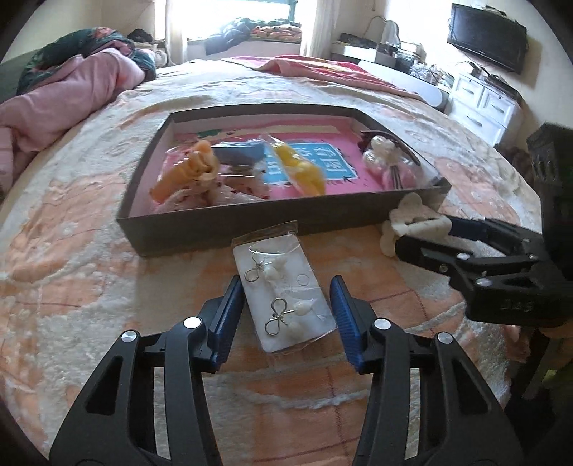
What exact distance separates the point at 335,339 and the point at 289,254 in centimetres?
5.7

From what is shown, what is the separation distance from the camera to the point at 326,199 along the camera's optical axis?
0.476ft

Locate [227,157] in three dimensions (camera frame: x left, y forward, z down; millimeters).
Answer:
(45, 161, -55)

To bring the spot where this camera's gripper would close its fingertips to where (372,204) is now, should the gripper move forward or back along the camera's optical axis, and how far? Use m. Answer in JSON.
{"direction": "forward", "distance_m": 0.032}

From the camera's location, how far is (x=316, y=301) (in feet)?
0.361

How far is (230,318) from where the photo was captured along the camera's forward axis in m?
0.090

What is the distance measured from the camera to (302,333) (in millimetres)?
100

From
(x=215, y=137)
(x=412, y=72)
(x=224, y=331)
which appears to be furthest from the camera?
(x=412, y=72)

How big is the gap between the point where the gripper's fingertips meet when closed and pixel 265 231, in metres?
0.040

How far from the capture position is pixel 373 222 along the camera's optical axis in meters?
0.180

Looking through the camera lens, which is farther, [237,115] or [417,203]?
[237,115]

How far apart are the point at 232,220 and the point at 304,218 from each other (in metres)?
0.049

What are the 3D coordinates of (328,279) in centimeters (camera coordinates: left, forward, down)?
(-2.8, 14.2, 3.4)

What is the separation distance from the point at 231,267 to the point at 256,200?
0.047 m

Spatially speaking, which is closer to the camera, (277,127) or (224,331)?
(224,331)

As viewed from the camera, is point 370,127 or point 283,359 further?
point 370,127

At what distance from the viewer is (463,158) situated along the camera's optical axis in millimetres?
355

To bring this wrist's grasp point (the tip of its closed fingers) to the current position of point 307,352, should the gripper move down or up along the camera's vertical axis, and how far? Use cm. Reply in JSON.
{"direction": "down", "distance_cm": 3.3}

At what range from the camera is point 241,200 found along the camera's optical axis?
0.460 ft

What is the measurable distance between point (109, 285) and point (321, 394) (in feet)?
0.510

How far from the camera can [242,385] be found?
0.091 metres

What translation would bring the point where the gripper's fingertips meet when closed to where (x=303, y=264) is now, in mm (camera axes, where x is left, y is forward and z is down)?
(-10, -7, -15)

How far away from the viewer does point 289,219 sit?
151mm

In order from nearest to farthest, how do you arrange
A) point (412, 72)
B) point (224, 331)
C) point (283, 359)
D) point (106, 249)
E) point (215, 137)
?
point (224, 331) → point (283, 359) → point (106, 249) → point (215, 137) → point (412, 72)

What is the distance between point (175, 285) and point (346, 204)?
0.131 metres

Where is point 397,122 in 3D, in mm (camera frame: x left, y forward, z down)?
(-266, 434, -253)

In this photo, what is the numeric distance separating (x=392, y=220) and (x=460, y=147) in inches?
18.13
